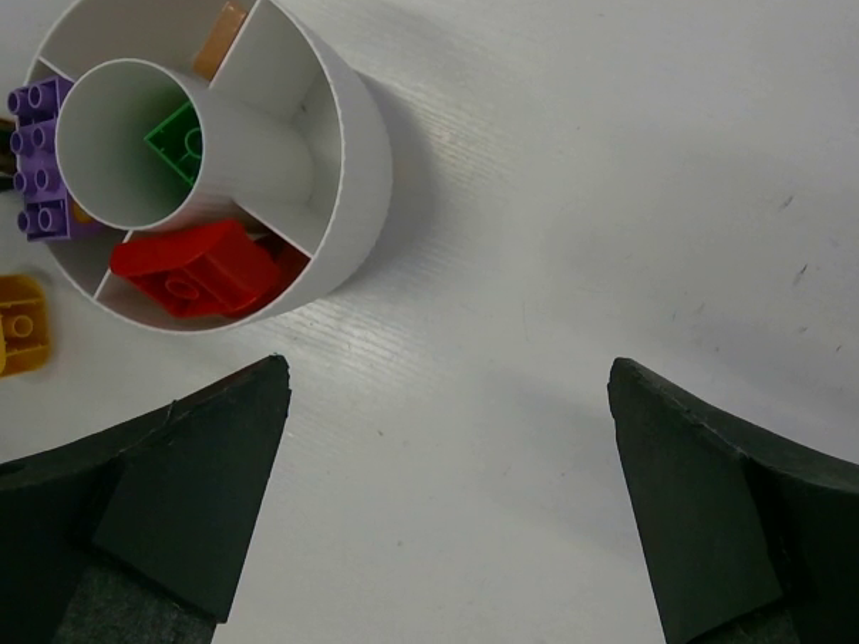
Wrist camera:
What sign is the purple brick seen at (40, 161)'s horizontal offset from centre if rightward counts as positive, positive or negative?
A. positive B. negative
B. negative
After spinning the image half a turn, is the green brick seen at (174, 145) on the left-hand side?
A. no B. yes
A. no
Taking horizontal pixel position as a number rising toward the right, does the purple brick seen at (40, 161) score higher than the green brick seen at (174, 145)?
A. yes B. no
B. no
